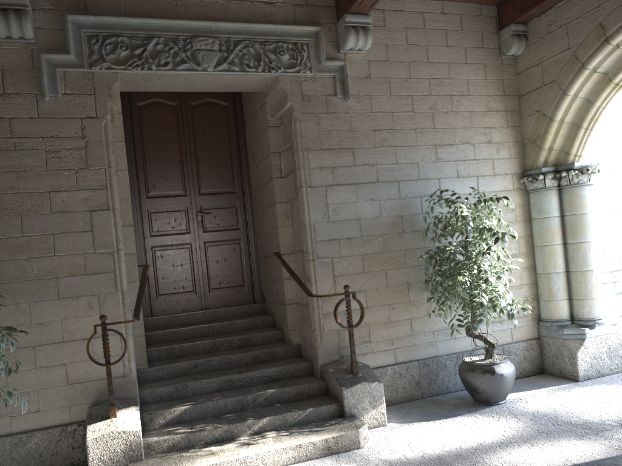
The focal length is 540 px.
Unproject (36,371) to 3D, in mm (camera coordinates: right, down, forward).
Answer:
(-1709, 703, 3346)

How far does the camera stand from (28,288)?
3343 mm

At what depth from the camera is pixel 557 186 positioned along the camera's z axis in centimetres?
444

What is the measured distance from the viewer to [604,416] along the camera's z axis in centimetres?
344

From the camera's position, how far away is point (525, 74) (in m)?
4.51

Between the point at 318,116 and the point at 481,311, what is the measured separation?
1.89 meters

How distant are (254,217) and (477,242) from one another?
2.10 m

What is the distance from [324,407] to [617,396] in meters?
2.09

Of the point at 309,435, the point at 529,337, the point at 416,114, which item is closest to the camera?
the point at 309,435

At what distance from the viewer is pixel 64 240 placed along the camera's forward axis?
342 cm

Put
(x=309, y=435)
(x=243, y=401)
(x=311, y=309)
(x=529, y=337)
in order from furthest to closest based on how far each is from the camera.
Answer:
1. (x=529, y=337)
2. (x=311, y=309)
3. (x=243, y=401)
4. (x=309, y=435)

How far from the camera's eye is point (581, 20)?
12.9ft

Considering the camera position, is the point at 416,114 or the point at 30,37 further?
the point at 416,114

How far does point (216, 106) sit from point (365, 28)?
1640 millimetres

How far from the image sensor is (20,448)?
3.29 m

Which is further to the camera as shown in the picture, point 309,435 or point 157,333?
point 157,333

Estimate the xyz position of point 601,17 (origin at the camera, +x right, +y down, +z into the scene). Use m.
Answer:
(2.04, -1.69, 3.78)

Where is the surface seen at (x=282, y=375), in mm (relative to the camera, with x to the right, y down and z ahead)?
(-214, 871, 3994)

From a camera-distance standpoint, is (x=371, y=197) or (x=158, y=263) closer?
(x=371, y=197)

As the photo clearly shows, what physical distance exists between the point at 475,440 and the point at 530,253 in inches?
78.2

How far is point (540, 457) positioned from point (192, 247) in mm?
3237

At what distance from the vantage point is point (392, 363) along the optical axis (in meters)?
4.16

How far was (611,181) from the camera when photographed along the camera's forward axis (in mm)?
4939
